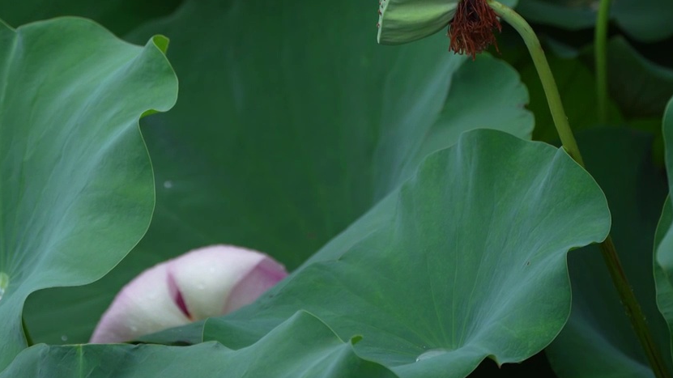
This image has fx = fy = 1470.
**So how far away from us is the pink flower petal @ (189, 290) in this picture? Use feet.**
approximately 3.9 ft

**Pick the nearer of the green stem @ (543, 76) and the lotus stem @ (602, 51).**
the green stem

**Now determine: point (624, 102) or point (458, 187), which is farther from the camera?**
point (624, 102)

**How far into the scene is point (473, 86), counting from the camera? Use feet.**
approximately 4.0 ft

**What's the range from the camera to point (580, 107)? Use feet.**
approximately 5.0 ft

